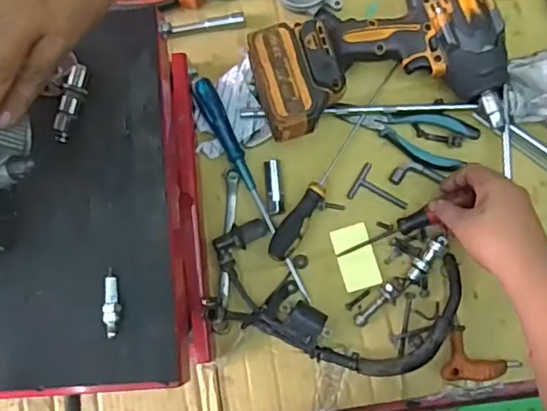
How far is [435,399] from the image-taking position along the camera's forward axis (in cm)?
63.2

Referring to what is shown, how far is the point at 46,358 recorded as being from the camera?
1.719 feet

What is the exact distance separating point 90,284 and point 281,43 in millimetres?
308

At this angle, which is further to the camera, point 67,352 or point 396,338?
point 396,338

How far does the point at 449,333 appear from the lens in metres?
0.626

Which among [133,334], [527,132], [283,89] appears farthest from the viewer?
[527,132]

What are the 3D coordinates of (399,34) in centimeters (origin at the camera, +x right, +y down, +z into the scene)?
(13.8, -18.7, 61.9)

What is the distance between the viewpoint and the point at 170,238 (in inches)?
20.71

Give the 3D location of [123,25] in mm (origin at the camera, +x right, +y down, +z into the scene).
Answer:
(-136, -163, 513)

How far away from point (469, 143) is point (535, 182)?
8.8cm

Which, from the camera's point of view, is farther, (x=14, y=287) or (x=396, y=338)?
(x=396, y=338)

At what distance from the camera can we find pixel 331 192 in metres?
0.669

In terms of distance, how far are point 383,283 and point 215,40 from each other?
1.172 ft

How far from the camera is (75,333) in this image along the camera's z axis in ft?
1.713

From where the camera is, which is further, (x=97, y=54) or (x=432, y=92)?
(x=432, y=92)

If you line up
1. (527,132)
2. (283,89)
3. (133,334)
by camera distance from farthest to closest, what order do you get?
(527,132), (283,89), (133,334)

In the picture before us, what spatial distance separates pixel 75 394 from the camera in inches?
20.56

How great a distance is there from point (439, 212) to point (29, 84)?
0.408 meters

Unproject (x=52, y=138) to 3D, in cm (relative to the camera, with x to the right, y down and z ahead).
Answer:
(-20.6, -6.2, 52.8)

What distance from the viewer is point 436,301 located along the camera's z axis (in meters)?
0.640

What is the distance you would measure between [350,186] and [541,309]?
272 mm

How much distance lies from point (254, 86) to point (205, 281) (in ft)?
0.776

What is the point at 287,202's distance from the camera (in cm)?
67.6
